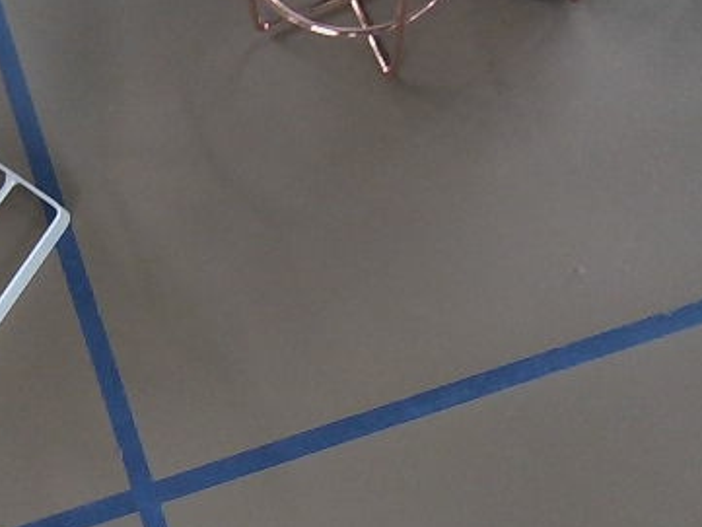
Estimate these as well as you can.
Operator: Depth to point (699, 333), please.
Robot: 0.389 m.
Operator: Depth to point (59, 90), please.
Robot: 0.401 m.
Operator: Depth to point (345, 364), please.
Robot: 0.384 m.
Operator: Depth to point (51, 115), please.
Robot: 0.400 m.
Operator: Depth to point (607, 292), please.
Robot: 0.391 m.
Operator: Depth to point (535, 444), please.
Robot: 0.379 m.
